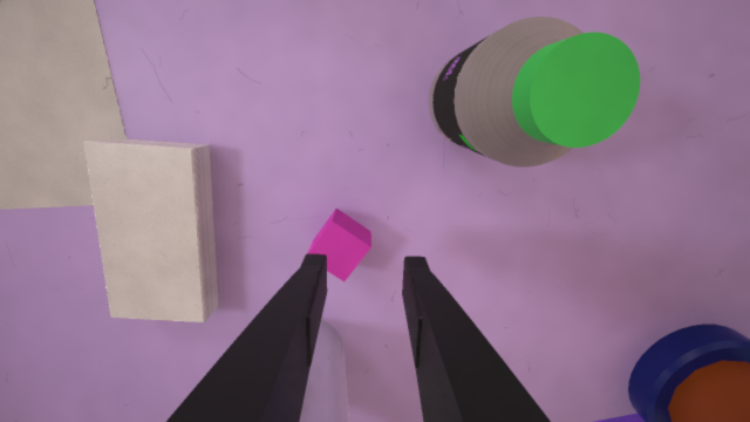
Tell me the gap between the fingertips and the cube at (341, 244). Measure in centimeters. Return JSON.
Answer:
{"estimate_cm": 5.3}
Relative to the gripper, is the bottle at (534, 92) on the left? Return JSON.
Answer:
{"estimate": false}
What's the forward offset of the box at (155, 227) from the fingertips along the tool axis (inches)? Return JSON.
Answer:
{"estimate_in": 2.2}
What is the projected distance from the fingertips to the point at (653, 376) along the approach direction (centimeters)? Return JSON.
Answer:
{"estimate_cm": 6.2}
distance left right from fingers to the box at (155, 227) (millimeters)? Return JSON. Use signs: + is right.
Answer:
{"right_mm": -115}
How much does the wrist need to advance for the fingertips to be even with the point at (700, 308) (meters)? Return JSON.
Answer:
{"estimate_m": 0.076}
